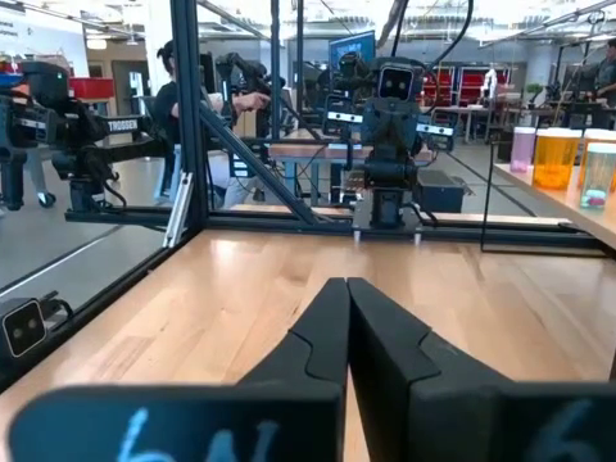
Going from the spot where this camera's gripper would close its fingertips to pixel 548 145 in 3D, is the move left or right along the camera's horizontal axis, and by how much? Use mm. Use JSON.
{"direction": "right", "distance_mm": 267}

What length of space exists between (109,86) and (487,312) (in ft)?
16.286

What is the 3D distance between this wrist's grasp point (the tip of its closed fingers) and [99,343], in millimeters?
420

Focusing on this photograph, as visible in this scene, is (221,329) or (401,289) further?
(401,289)

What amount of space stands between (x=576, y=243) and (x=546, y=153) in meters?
0.327

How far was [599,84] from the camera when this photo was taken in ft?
15.086

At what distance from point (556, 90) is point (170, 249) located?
5.353 metres

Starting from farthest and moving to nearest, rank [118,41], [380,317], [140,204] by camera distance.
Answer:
[118,41]
[140,204]
[380,317]

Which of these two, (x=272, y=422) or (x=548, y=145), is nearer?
(x=272, y=422)

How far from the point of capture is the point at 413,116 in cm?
55.4

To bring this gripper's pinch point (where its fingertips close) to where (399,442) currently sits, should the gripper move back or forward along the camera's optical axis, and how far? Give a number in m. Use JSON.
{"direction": "back", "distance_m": 0.038}

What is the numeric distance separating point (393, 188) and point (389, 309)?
26.94 inches

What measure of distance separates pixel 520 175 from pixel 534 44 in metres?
5.137

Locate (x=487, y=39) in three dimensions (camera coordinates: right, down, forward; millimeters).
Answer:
(2052, -2198, 4674)

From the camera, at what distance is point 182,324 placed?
0.477 m

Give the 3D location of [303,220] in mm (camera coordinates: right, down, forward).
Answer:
(-8, -21, 790)

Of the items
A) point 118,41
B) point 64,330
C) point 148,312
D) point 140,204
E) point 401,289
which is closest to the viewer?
point 64,330

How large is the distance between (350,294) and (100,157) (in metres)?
0.896

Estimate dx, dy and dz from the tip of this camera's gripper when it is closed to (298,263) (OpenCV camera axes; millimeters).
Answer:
(-27, 33, 541)

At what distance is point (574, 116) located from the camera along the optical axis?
471.5 centimetres

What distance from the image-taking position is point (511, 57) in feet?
15.626

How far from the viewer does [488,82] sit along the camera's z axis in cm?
469.1

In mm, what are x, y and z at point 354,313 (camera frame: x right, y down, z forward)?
(10, 18, 88)

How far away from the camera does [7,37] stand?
410.6 cm

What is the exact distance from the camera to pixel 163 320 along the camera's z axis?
0.487 m

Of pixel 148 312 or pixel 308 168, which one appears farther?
pixel 308 168

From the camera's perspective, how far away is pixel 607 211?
39.1 cm
